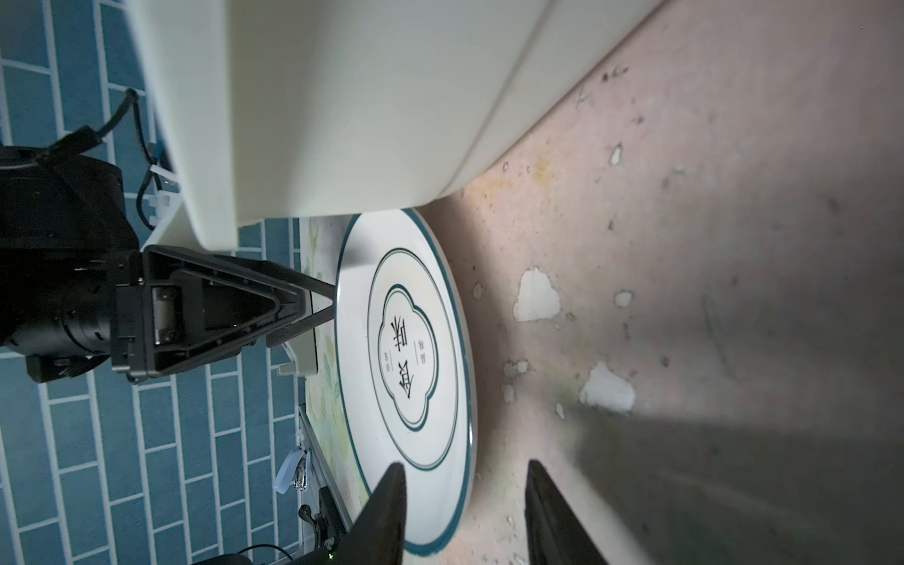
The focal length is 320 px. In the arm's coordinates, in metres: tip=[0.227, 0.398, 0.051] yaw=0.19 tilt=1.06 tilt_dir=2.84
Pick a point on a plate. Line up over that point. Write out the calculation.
Plate: pixel (406, 342)
Where the gripper would land: (536, 444)
Error right in the image ≈ -0.084 m
Error up in the image ≈ 0.022 m
Image right, in the arm's axes = (cos(yaw), sin(yaw)) = (cos(0.19), sin(0.19)) = (0.982, 0.189)
Image up, in the arm's axes = (-sin(yaw), cos(yaw)) = (-0.189, 0.982)
Move = error right × image right + error up × image up = -0.084 × (0.982, 0.189) + 0.022 × (-0.189, 0.982) = (-0.087, 0.006) m
Target = tip + move = (0.227, 0.398) + (-0.087, 0.006) = (0.140, 0.404) m
Length of the move = √((-0.087)² + 0.006²) = 0.087 m
Already lined up (within 0.02 m)? 0.087 ≥ 0.02, so no
